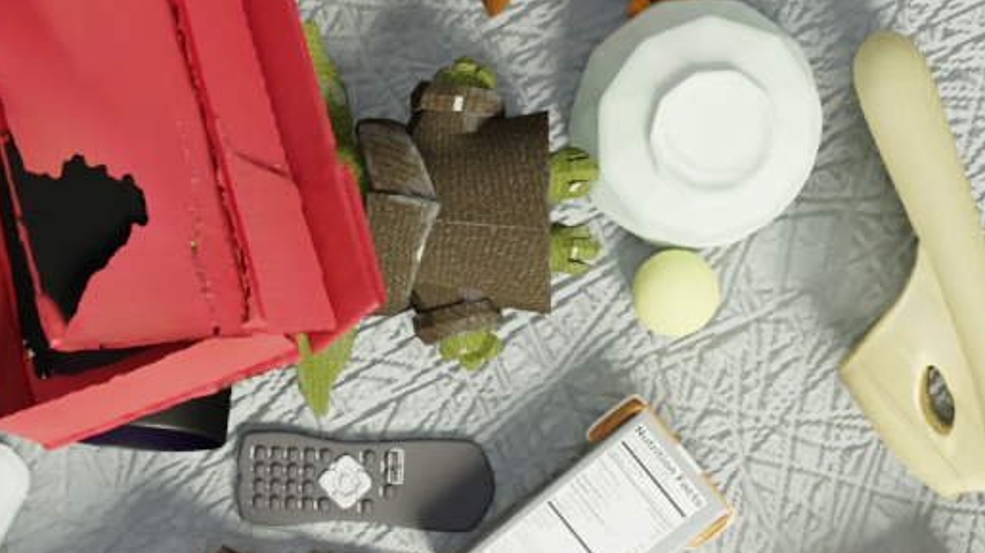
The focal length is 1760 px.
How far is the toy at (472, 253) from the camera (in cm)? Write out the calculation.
Endpoints: (313, 23), (313, 414)
Physical span ≈ 17.8 cm
Span in pixels = 414 - 23 = 391 px
Distance from the camera = focal length × physical span / span in pixels = 1760 × 17.8 / 391 = 80.1 cm
